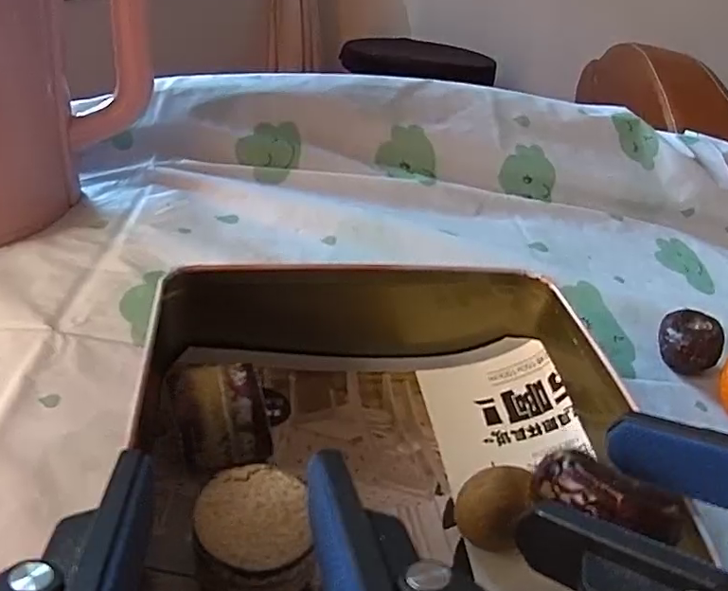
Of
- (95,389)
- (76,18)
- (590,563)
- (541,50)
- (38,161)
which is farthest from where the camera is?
(541,50)

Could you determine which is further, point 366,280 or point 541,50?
point 541,50

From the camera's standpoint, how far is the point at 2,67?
0.255 metres

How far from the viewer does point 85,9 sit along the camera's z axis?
1.194 meters

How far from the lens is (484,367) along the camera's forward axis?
0.238 m

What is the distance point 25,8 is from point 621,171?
431mm

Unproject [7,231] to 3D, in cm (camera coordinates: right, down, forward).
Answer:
(-20.4, -4.0, 28.8)

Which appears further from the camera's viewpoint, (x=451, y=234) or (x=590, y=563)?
(x=451, y=234)

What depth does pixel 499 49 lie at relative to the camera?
2360 mm

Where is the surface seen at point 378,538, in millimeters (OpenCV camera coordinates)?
(4, 41, 92)

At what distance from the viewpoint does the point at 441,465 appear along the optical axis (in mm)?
196

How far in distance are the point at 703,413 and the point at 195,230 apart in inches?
11.30

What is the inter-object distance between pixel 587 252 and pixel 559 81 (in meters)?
2.319

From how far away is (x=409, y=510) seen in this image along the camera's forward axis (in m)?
0.178

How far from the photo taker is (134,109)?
13.08 inches

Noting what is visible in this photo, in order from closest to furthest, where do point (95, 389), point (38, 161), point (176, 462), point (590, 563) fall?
point (590, 563)
point (176, 462)
point (95, 389)
point (38, 161)

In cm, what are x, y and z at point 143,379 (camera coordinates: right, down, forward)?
(-6.0, 2.3, 14.8)

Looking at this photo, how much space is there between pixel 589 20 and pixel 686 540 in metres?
2.575

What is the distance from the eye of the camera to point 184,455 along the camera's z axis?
0.176 metres

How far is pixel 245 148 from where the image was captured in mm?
383

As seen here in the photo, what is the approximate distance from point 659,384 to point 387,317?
0.464ft

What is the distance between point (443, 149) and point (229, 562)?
13.50 inches

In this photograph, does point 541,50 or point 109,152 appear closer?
point 109,152
